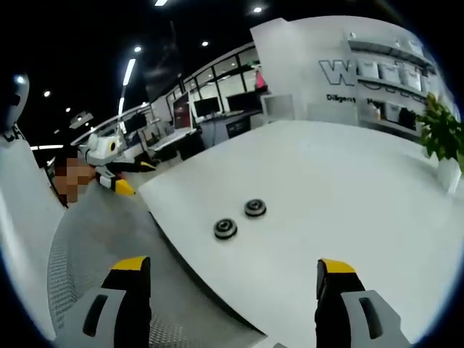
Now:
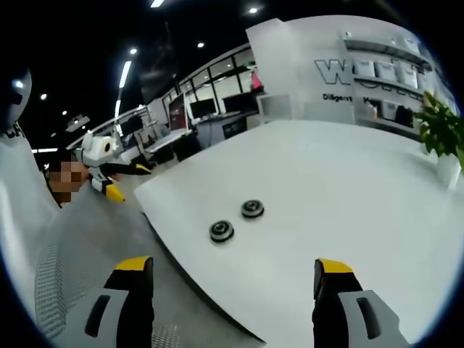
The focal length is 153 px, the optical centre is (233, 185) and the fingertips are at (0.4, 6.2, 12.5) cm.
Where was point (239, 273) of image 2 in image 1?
[242, 269]
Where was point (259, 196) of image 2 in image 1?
[261, 196]
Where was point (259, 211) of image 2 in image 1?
[262, 210]
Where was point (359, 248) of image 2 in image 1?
[358, 248]
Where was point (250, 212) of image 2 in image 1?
[253, 211]
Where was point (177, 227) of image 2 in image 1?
[182, 224]
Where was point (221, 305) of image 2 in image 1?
[225, 300]
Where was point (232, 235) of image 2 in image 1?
[235, 233]
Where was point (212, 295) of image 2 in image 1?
[217, 291]
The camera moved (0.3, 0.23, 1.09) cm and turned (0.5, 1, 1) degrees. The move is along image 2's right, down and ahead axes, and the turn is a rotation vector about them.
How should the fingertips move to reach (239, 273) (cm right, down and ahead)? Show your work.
Match in image 1: (242, 269)
Lens distortion: too large to triangulate
Depth by eye ≈ 19.3 cm
Right of the camera ≈ 0.8 cm
Down from the camera ≈ 12.5 cm
From the fingertips = (right, down, depth) − fingertips = (0.8, 12.5, 19.3) − (0.4, 6.2, 12.5) = (0.4, 6.3, 6.8) cm
Between the fingers? no
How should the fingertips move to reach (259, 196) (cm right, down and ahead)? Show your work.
Match in image 1: (261, 196)
Lens distortion: small
With the camera's turn undone = (261, 196) rotated by (-0.5, -1, -1) degrees = (258, 197)
Disparity in x = 258 − 259 = -1 px, too small to triangulate
Depth by eye ≈ 33.9 cm
Right of the camera = (x − centre x) × depth / focal length = (259 − 233) × 33.9 / 153 = 5.8 cm
Down from the camera = (y − centre y) × depth / focal length = (196 − 185) × 33.9 / 153 = 2.4 cm
From the fingertips = (right, down, depth) − fingertips = (5.8, 2.4, 33.9) − (0.4, 6.2, 12.5) = (5.4, -3.8, 21.4) cm
Between the fingers? no
